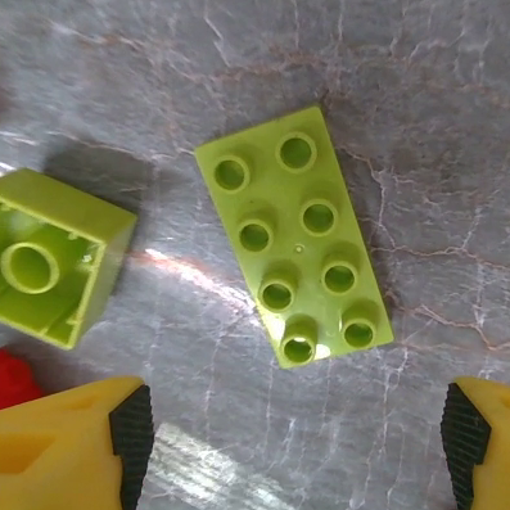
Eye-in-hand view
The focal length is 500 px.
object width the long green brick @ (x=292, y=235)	31mm
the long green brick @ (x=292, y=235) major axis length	63mm
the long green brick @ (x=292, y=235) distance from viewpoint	123mm
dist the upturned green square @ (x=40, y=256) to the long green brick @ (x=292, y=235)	62mm
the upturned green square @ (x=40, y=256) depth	122mm
